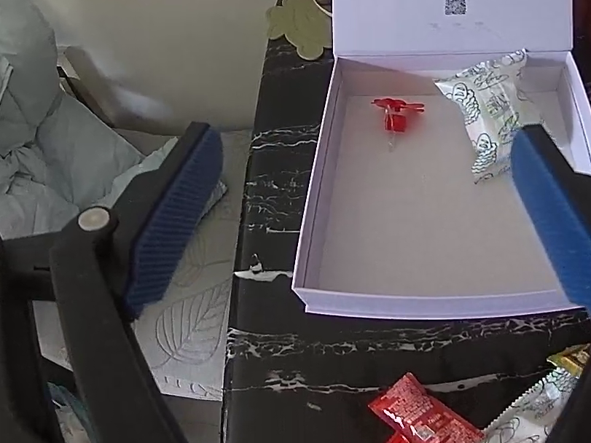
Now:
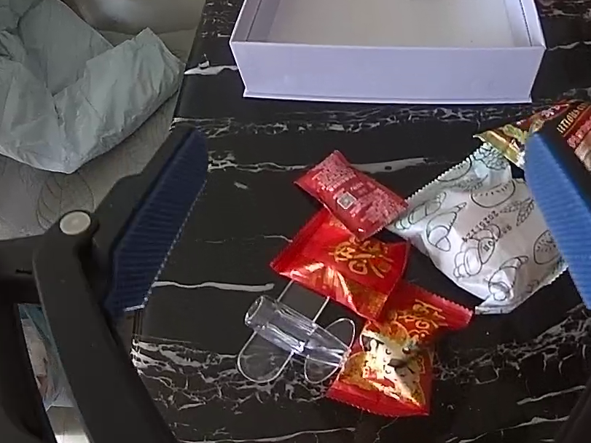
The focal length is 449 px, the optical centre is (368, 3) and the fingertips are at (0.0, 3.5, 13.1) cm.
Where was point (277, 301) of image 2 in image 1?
out of view
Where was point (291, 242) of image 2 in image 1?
out of view
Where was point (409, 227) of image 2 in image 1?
out of view
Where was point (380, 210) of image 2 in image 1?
[458, 441]
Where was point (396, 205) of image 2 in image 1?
[472, 436]
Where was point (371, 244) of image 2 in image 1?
out of view
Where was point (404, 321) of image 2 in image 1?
out of view
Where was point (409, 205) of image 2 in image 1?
[484, 434]
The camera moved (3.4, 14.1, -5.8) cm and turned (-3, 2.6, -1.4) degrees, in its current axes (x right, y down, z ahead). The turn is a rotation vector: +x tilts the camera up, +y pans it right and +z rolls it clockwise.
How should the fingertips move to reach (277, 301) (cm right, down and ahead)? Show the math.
In image 1: out of view, so can't triangulate
Depth ≈ 21.2 cm
Right of the camera ≈ -5.2 cm
Down from the camera ≈ 17.1 cm
Offset = (right, down, depth) - fingertips = (-5.2, 17.1, 21.2) - (0.0, 3.5, 13.1) = (-5.2, 13.6, 8.1) cm
Between the fingers? no
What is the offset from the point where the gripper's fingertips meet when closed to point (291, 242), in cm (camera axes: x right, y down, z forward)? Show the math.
In image 1: out of view, so can't triangulate
Depth ≈ 24.2 cm
Right of the camera ≈ -4.7 cm
Down from the camera ≈ 14.5 cm
Offset = (right, down, depth) - fingertips = (-4.7, 14.5, 24.2) - (0.0, 3.5, 13.1) = (-4.7, 11.0, 11.1) cm
Between the fingers? no
